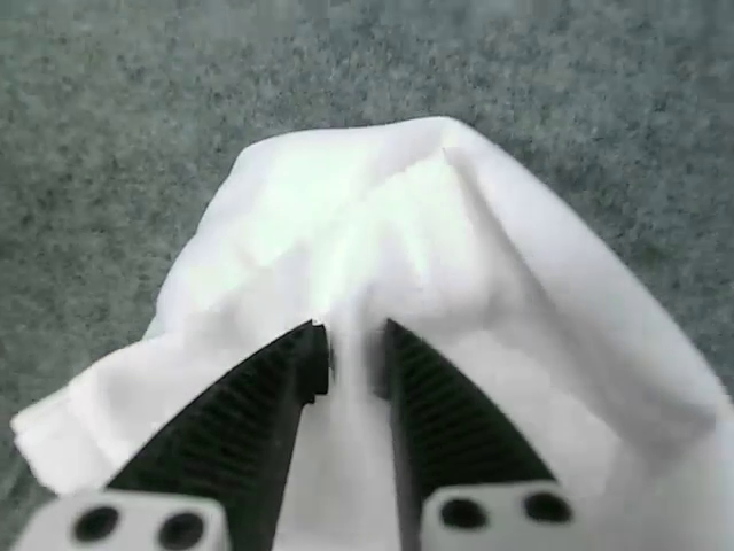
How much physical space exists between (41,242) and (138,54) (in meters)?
0.063

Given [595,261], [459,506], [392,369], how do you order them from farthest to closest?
[595,261] → [392,369] → [459,506]

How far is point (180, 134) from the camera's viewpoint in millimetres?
154

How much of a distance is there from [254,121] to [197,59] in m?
0.024

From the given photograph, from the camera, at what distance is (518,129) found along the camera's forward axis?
0.516 ft

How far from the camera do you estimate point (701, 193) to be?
162mm

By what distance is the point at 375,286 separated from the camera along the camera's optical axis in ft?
0.467

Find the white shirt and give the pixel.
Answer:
(390, 219)

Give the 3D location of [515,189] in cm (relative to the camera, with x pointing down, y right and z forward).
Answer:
(-2.1, 4.2, 14.1)

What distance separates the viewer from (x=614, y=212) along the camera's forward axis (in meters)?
0.160

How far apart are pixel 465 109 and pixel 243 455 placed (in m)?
0.116

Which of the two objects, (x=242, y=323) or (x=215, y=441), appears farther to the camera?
(x=242, y=323)

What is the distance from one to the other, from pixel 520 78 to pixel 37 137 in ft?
0.474

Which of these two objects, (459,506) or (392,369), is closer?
(459,506)

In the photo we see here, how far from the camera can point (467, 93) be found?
0.156 meters

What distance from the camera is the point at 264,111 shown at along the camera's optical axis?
154 mm

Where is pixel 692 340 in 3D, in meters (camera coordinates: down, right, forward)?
(0.023, 0.104, 0.165)

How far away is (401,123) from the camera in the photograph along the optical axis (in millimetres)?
145
